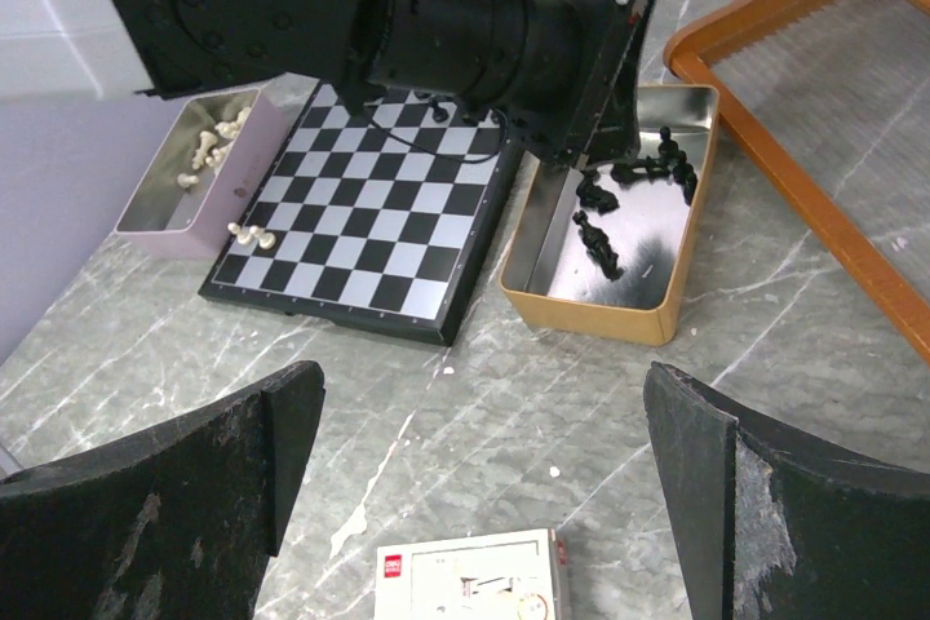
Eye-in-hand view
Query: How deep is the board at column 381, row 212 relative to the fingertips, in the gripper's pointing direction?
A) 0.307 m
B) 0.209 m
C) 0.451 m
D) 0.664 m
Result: A) 0.307 m
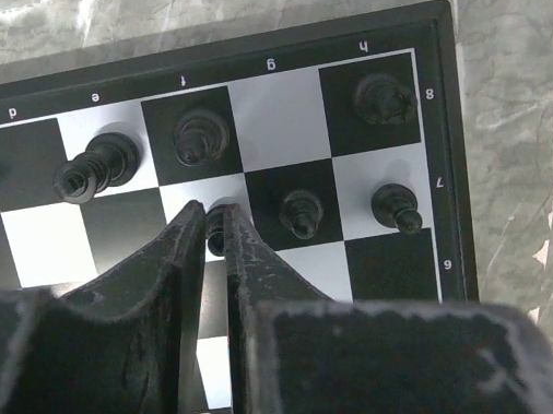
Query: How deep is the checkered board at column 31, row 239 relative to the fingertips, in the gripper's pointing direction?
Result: 0.008 m
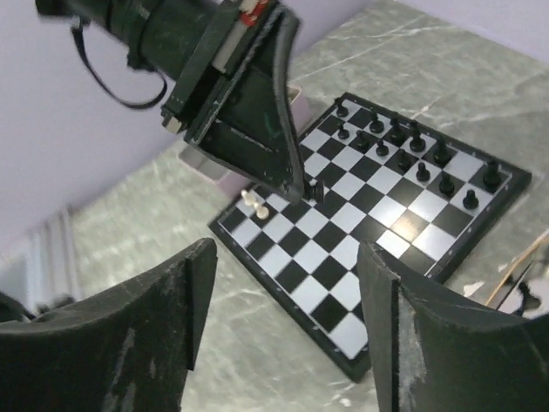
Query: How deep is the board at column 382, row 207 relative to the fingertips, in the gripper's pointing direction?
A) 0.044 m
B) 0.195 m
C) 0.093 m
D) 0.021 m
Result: B) 0.195 m
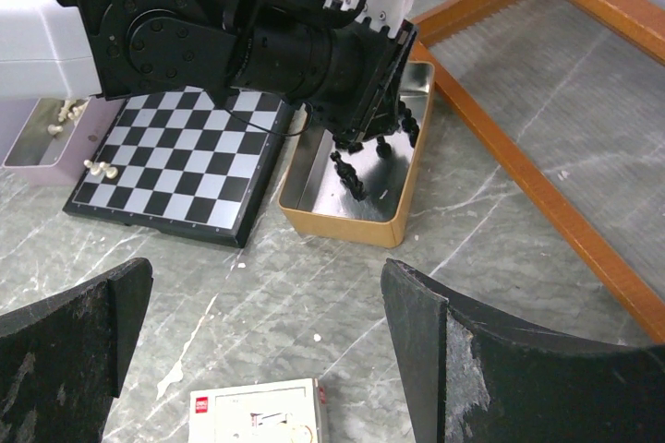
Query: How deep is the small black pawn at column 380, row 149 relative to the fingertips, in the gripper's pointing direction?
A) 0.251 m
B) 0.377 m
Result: A) 0.251 m
